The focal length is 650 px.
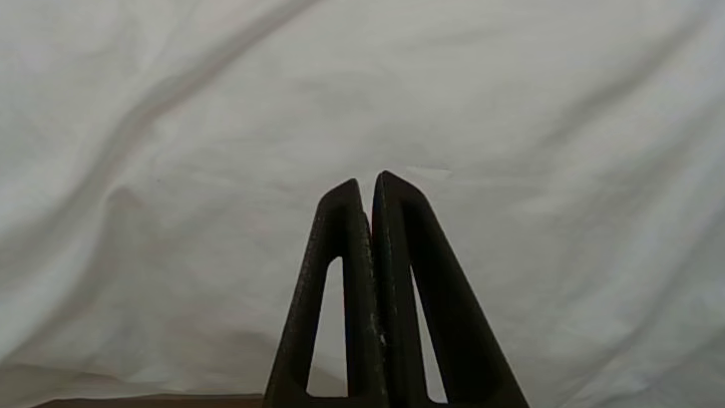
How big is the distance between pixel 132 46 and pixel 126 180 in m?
0.062

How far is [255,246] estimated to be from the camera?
0.978ft

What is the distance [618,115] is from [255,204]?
0.167m

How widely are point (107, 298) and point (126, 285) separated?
0.014 m

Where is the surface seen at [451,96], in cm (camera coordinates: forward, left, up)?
(28.9, -3.8, 4.6)

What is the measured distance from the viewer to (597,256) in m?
0.321

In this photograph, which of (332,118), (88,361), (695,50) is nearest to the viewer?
(332,118)

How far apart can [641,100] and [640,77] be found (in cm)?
1.0

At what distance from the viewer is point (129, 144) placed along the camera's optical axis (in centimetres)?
29.1

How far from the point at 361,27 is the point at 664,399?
0.896 ft

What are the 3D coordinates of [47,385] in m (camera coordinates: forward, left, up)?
(0.367, 0.185, -0.106)

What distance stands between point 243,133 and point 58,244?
0.103 m

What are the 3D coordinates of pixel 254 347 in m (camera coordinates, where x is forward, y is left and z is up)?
(0.329, 0.056, -0.073)

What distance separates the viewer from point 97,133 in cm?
28.9

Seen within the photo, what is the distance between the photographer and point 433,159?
11.33 inches

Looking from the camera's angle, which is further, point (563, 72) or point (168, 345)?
point (168, 345)

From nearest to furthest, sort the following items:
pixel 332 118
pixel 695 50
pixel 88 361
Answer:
pixel 332 118 < pixel 695 50 < pixel 88 361

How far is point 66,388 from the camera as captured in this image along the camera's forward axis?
38.9 centimetres

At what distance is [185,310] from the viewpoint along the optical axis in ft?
1.070

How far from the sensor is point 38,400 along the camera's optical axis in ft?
1.249

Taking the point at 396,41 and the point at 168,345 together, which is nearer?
the point at 396,41

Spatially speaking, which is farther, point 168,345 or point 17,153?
point 168,345

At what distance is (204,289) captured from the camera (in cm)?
31.2
